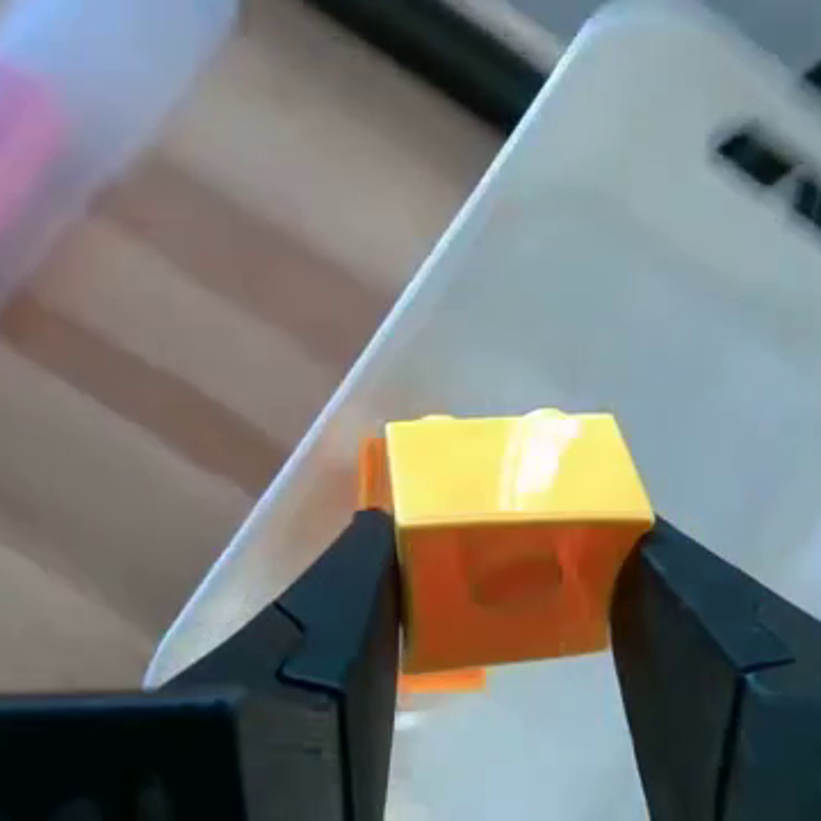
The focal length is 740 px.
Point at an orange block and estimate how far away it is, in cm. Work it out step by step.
Pixel: (514, 537)
Edges: (400, 563), (649, 506)
Size in the image = √((649 − 400)² + (563 − 506)²) = 255 px
Real size ≈ 3.1 cm
Distance = focal length × real size / size in the image = 740 × 3.1 / 255 = 9.0 cm
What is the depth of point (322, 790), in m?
0.065
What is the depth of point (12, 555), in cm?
19.4
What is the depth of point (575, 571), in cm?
9.1
